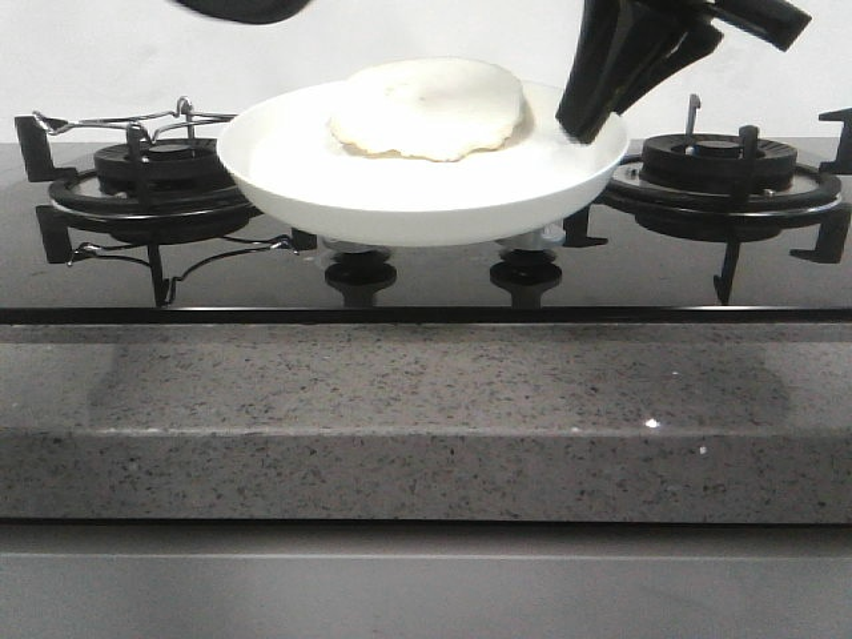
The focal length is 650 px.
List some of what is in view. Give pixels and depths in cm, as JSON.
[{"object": "white round plate", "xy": [278, 145], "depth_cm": 33.9}, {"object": "fried egg", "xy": [413, 109], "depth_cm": 32.8}, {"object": "black glass gas cooktop", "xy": [634, 280], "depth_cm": 48.6}]
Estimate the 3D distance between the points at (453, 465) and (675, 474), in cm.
8.0
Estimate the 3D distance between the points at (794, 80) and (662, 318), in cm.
60.9
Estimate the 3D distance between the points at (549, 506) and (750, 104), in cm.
69.7
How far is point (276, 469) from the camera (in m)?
0.237
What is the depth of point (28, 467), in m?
0.239
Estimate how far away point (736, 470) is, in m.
0.234
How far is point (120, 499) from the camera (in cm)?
24.4
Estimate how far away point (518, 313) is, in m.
0.308
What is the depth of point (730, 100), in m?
0.762
